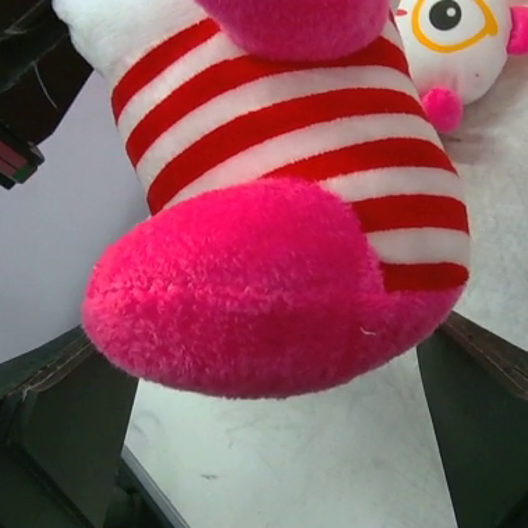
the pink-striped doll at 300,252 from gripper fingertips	7 cm
